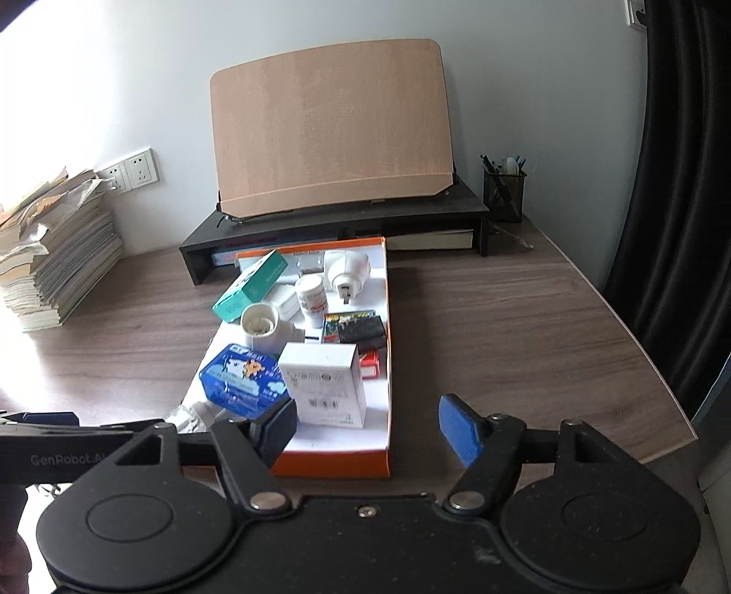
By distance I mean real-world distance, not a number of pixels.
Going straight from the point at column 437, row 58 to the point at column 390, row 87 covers 0.095 m.
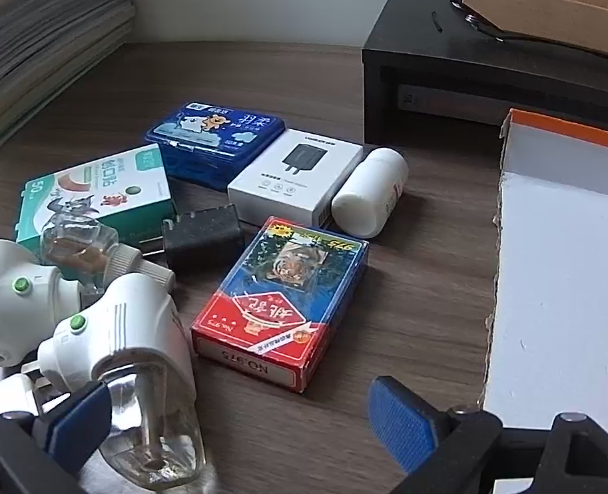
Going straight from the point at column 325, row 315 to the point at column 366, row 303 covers 0.037 m.
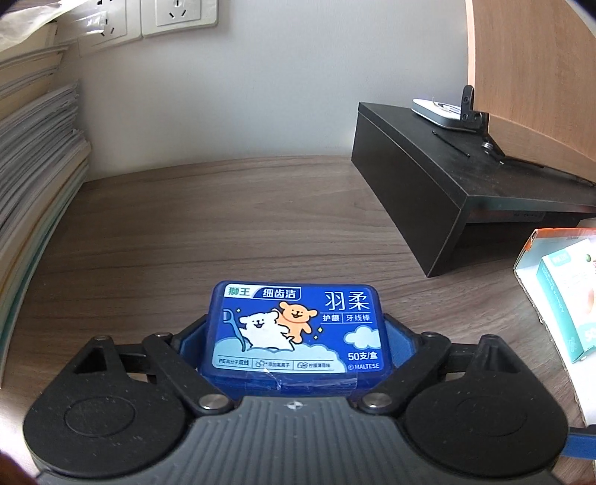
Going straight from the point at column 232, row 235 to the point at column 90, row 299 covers 0.125 m.
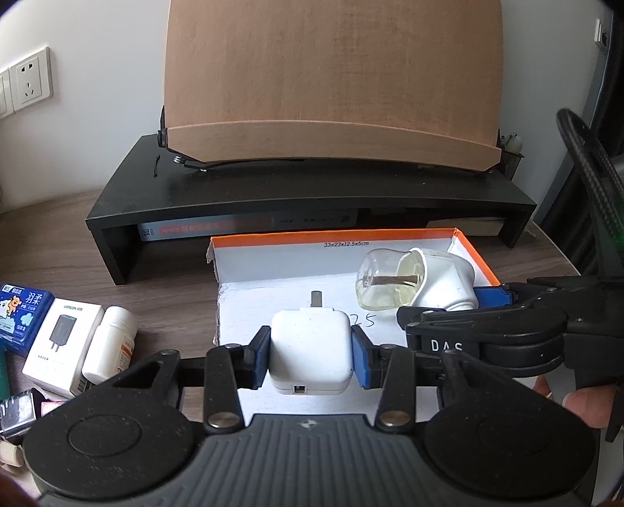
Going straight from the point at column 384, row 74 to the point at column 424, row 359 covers 0.264 m.
